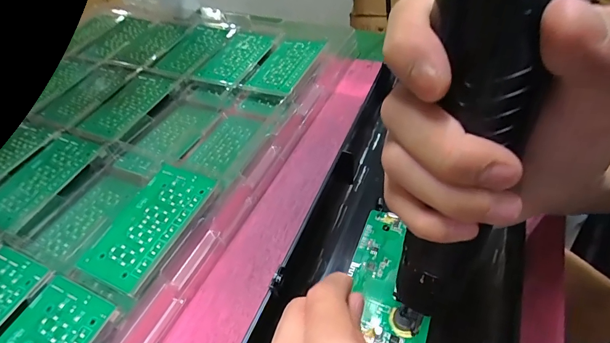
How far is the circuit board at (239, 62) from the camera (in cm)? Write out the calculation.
Endpoints: (193, 76), (274, 37)
Real size ≈ 11.1 cm
Size in pixels = √((274 − 193)² + (76 − 37)²) = 90 px
Focal length ≈ 370 px
Depth = focal length × real size / size in pixels = 370 × 11.1 / 90 = 45.6 cm
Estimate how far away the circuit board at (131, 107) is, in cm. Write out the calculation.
Endpoints: (93, 135), (163, 77)
Real size ≈ 10.4 cm
Size in pixels = √((163 − 93)² + (135 − 77)²) = 91 px
Depth = focal length × real size / size in pixels = 370 × 10.4 / 91 = 42.3 cm
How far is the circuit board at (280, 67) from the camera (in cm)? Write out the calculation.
Endpoints: (244, 85), (325, 41)
Real size ≈ 10.7 cm
Size in pixels = √((325 − 244)² + (85 − 41)²) = 92 px
Depth = focal length × real size / size in pixels = 370 × 10.7 / 92 = 43.0 cm
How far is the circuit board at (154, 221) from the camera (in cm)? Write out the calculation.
Endpoints: (187, 171), (103, 282)
Real size ≈ 11.1 cm
Size in pixels = √((187 − 103)² + (282 − 171)²) = 139 px
Depth = focal length × real size / size in pixels = 370 × 11.1 / 139 = 29.5 cm
